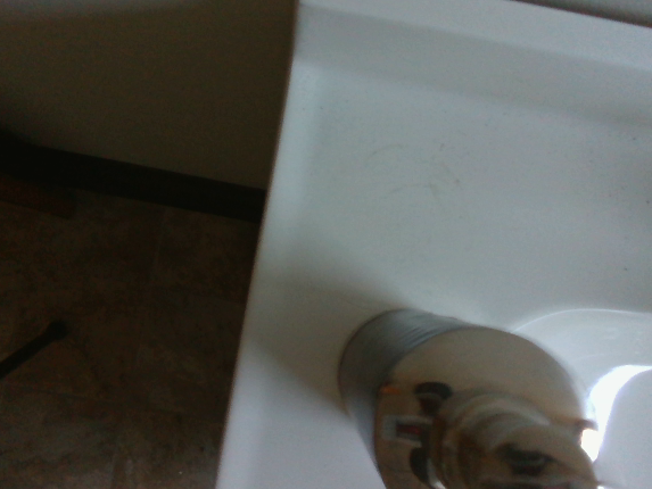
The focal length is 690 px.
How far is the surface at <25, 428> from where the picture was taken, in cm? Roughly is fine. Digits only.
113
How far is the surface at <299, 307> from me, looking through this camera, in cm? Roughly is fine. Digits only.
31
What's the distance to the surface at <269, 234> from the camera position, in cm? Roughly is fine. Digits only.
30
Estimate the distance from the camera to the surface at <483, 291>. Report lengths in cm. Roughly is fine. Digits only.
32
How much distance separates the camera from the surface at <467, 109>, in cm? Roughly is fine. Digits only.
32
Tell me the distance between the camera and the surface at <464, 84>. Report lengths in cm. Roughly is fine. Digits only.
31
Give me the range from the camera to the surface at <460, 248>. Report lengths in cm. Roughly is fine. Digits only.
32
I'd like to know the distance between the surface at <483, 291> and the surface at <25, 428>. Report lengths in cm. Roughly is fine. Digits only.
102
